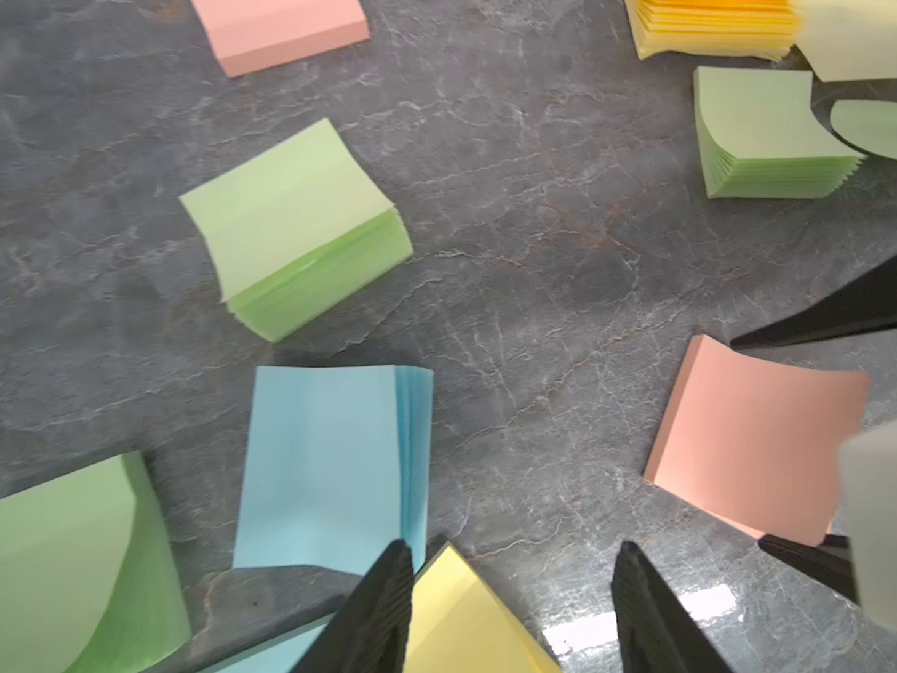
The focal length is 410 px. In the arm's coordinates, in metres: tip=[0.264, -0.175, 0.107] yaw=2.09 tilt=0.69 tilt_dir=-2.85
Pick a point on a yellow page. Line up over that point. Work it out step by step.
Yellow page: at (857, 34)
Spot straight below the gripper: (468, 491)
Error right in the picture: about 0.258 m
Error up in the picture: about 0.266 m
Picture right, in the arm's axes = (cos(yaw), sin(yaw)) = (cos(2.09), sin(2.09)) = (-0.496, 0.868)
Picture up, in the arm's axes = (-sin(yaw), cos(yaw)) = (-0.868, -0.496)
Move = error right * picture right + error up * picture up = 0.258 * (-0.496, 0.868) + 0.266 * (-0.868, -0.496) = (-0.359, 0.092) m
Goal = tip + move = (0.264, -0.175) + (-0.359, 0.092) = (-0.095, -0.083) m
Distance to move = sqrt((-0.359)^2 + 0.092^2) = 0.371 m
Lined up before moving (within 0.02 m)? 0.371 >= 0.02, so no
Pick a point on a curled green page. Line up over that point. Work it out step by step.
Curled green page: at (891, 135)
Spot straight below the gripper: (468, 491)
Error right in the picture: about 0.274 m
Error up in the picture: about 0.198 m
Picture right, in the arm's axes = (cos(yaw), sin(yaw)) = (cos(2.09), sin(2.09)) = (-0.496, 0.868)
Picture up, in the arm's axes = (-sin(yaw), cos(yaw)) = (-0.868, -0.496)
Move = error right * picture right + error up * picture up = 0.274 * (-0.496, 0.868) + 0.198 * (-0.868, -0.496) = (-0.308, 0.140) m
Goal = tip + move = (0.264, -0.175) + (-0.308, 0.140) = (-0.044, -0.035) m
Distance to move = sqrt((-0.308)^2 + 0.140^2) = 0.338 m
Lined up before moving (within 0.02 m)? 0.338 >= 0.02, so no
